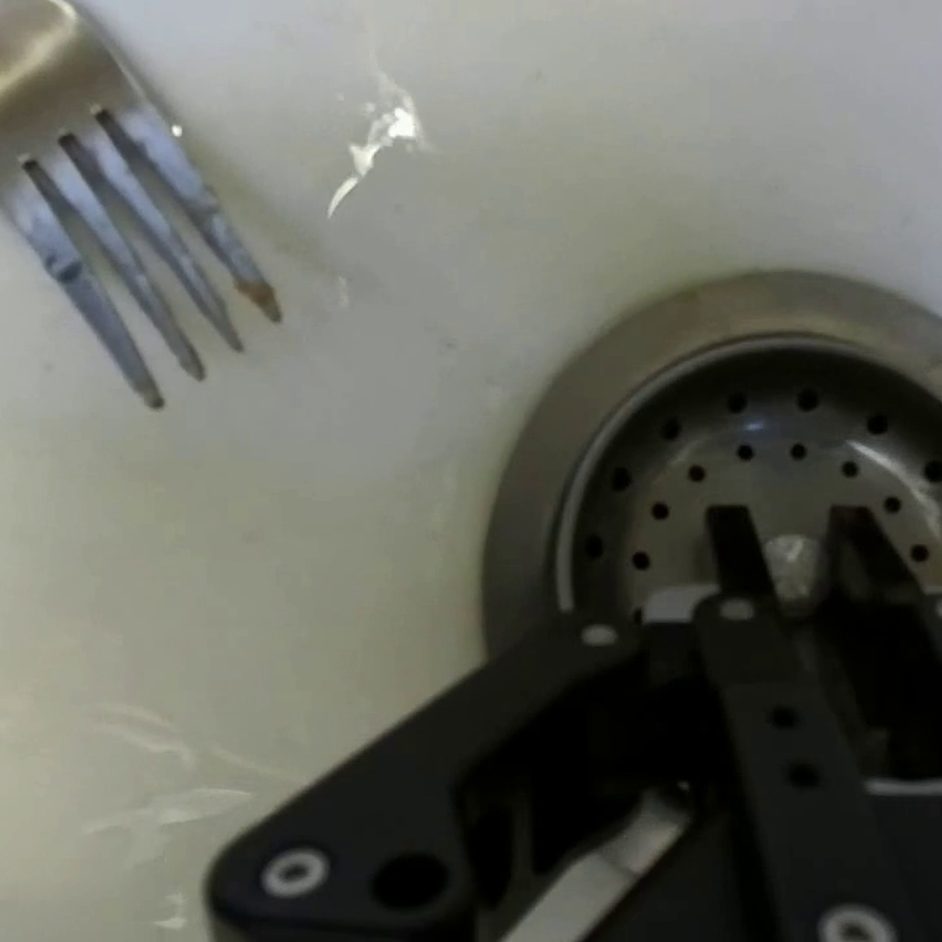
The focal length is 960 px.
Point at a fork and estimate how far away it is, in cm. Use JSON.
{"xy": [49, 111], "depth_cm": 14.3}
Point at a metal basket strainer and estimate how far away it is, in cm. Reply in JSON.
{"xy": [767, 487], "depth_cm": 17.1}
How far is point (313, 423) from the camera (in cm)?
15.2
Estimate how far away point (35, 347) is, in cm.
14.4
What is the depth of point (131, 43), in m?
0.15
